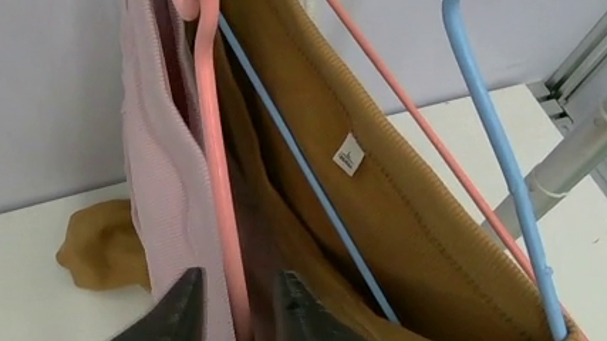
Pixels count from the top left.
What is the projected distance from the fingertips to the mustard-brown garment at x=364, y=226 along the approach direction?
The approach-axis offset between the TCP and the mustard-brown garment at x=364, y=226 is 2.4 inches.
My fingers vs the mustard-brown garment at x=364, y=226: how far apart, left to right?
For the fingers to line up with the mustard-brown garment at x=364, y=226, the hand should shift 1.8 inches to the right.
